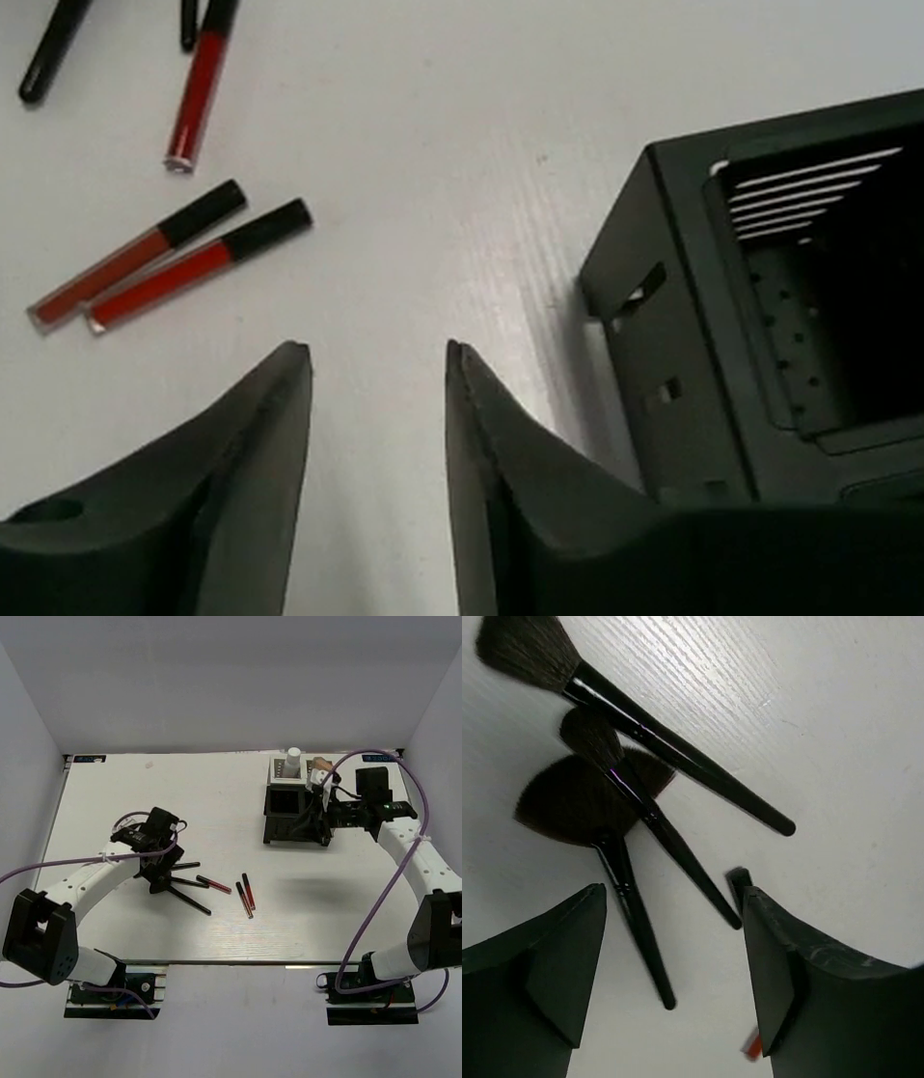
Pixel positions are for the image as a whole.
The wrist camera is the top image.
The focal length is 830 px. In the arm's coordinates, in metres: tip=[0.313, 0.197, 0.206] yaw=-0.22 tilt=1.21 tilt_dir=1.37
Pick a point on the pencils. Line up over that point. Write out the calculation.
Pencils: at (169, 267)
Where the gripper would land: (410, 466)
Error right in the picture: about -0.103 m
Error up in the picture: about 0.080 m
Picture right, in the arm's axes = (cos(yaw), sin(yaw)) = (cos(-0.22), sin(-0.22)) = (0.976, -0.218)
Picture up, in the arm's axes = (-sin(yaw), cos(yaw)) = (0.218, 0.976)
Move = error right * picture right + error up * picture up = -0.103 * (0.976, -0.218) + 0.080 * (0.218, 0.976) = (-0.083, 0.101) m
Goal = tip + move = (0.313, 0.197) + (-0.083, 0.101) = (0.230, 0.298) m
Length of the move = sqrt((-0.083)^2 + 0.101^2) = 0.131 m
Already lined up (within 0.02 m)? 0.131 >= 0.02, so no
